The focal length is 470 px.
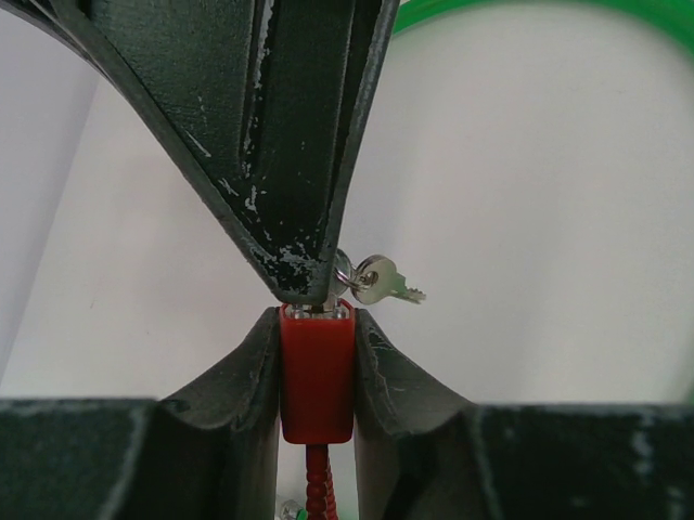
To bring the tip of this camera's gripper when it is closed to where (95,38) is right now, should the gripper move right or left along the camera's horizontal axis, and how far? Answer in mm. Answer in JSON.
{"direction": "left", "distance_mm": 35}

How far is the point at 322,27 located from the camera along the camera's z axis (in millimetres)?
93

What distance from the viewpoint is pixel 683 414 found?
3.5 centimetres

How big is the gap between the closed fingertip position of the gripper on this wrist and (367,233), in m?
0.122

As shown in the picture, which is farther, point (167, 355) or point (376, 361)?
point (167, 355)

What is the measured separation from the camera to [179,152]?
9.1 cm

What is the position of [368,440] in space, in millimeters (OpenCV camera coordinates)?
(4, 36, 93)

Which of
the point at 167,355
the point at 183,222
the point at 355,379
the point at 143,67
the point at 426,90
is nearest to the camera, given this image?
the point at 143,67

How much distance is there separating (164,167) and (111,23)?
0.370 meters

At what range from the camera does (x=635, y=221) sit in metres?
0.187

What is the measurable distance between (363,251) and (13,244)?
1.618ft

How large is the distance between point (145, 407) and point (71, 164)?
0.641 m

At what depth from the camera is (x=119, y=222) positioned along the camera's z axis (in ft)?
1.485

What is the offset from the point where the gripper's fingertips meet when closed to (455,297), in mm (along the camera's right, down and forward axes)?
(60, 0, 74)

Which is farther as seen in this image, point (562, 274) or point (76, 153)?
point (76, 153)

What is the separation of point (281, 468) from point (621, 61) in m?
0.262

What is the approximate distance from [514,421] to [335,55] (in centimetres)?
8.2

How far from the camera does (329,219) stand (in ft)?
0.337

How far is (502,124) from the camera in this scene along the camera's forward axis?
231 millimetres

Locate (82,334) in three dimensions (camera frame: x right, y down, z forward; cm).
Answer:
(-25.7, 7.2, 44.0)

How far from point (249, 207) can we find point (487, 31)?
21.0 cm

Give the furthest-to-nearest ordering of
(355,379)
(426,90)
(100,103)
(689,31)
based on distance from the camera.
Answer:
1. (100,103)
2. (426,90)
3. (689,31)
4. (355,379)

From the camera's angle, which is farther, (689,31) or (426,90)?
(426,90)

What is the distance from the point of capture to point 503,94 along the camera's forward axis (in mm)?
235

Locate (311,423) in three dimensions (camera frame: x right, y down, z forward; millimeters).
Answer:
(-8, 39, 111)

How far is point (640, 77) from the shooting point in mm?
199

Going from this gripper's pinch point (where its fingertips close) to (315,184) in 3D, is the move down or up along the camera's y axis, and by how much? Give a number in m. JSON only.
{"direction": "up", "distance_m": 0.034}
